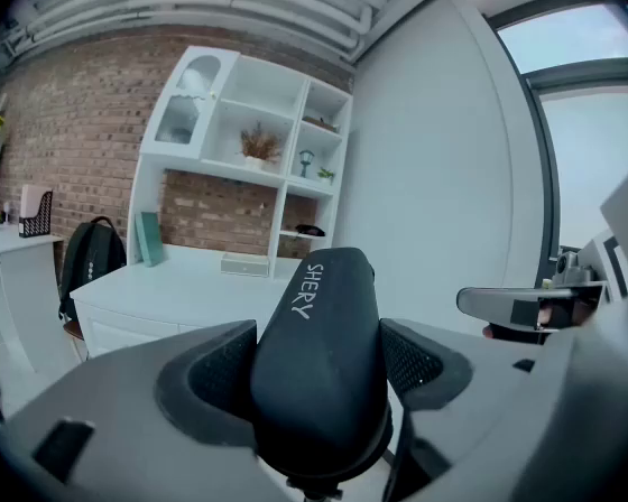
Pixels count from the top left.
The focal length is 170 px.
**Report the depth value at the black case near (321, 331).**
Around 3 in.

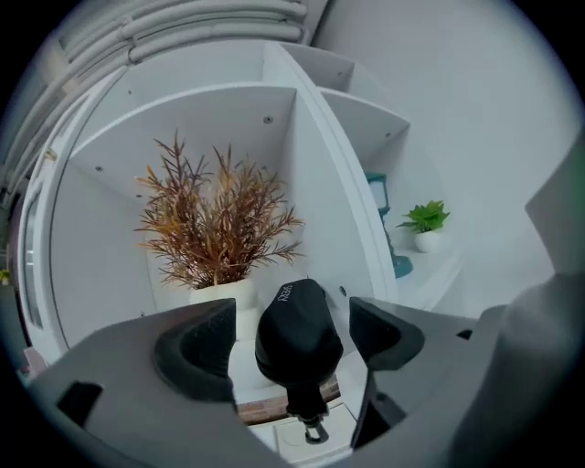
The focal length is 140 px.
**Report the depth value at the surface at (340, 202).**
Around 5 in.

